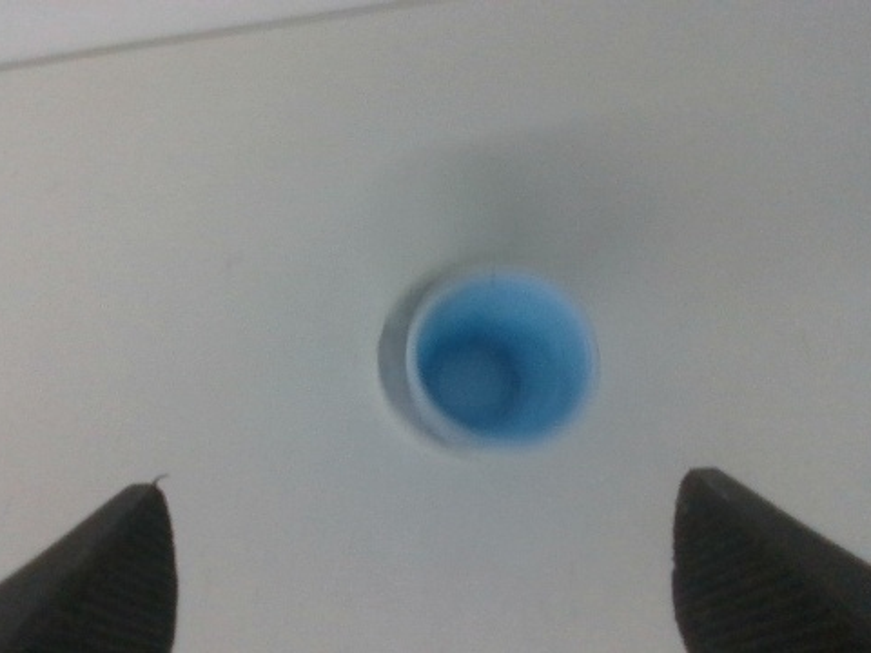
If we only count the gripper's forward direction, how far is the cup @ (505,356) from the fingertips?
Around 24.8 centimetres.
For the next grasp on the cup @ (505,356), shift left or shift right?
Right.
